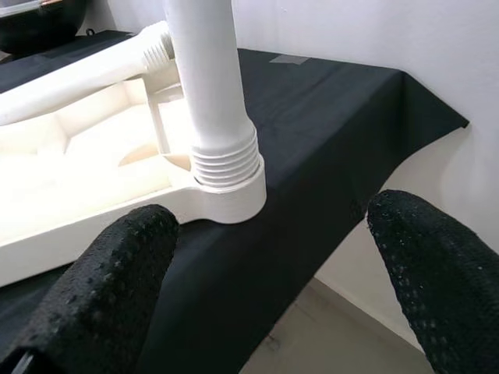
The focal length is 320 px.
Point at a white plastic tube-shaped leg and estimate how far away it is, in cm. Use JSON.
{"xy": [226, 157], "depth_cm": 21.5}
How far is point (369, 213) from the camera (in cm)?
10.4
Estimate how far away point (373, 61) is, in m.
0.446
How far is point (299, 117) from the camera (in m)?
0.370
